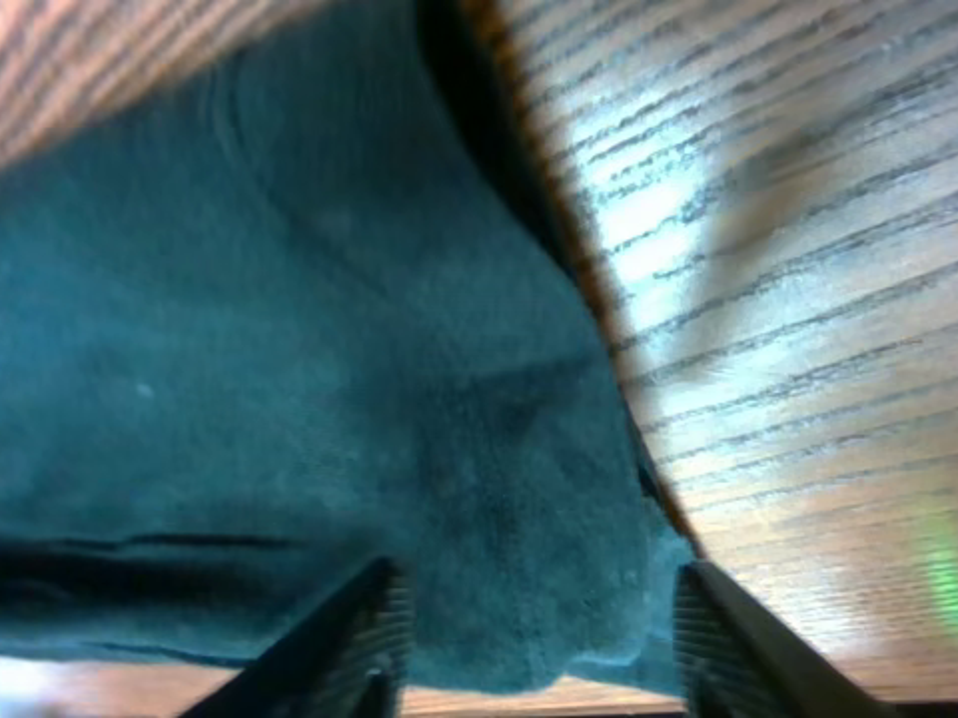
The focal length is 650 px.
<question>Up or down in the image to point at the black garment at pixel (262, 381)?</question>
<answer>up</answer>
<question>How far forward is the black garment, measured from the fingertips along where the gripper points (centimeters)?</question>
<answer>2.7 cm</answer>
<question>Determine the left-right offset of the black garment from the fingertips. I need it in centimeters.</question>
<answer>left by 4.8 cm</answer>
